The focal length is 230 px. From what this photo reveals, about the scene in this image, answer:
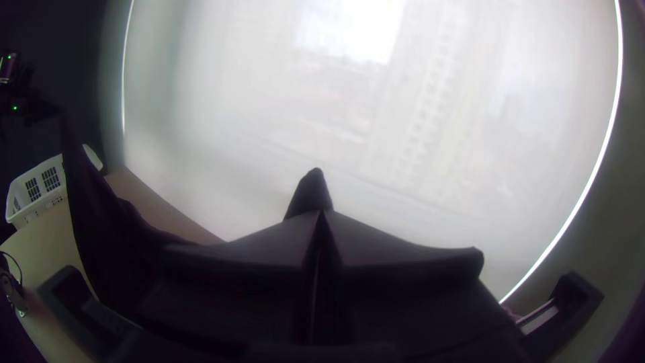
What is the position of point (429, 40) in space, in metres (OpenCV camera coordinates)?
(0.219, -0.234, 0.397)

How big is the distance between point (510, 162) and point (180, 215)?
902 millimetres

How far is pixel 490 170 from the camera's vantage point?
440 mm

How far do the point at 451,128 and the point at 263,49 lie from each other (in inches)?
18.74

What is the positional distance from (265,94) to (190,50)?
32.4 cm

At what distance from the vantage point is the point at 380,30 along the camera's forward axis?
423mm

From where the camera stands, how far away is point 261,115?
0.58 metres

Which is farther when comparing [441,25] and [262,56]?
[262,56]

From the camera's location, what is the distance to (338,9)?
0.43 m

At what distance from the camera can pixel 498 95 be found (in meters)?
0.38

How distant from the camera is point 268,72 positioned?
1.751ft

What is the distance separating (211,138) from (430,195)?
643 mm

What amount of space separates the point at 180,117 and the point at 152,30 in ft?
1.29

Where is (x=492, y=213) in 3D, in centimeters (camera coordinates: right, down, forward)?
(44.1, 15.4, 46.7)

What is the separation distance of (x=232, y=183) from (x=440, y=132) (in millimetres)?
610

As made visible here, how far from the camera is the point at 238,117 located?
1.982ft

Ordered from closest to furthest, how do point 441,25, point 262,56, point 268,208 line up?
1. point 441,25
2. point 262,56
3. point 268,208

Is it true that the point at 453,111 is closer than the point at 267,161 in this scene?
Yes

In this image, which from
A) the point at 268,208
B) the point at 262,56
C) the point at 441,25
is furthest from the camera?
the point at 268,208

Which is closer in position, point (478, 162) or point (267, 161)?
point (478, 162)

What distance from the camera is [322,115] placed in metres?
0.53

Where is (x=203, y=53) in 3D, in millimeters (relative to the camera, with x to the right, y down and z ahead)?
(-357, -300, 573)

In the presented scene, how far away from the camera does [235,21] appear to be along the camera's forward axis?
0.51 meters
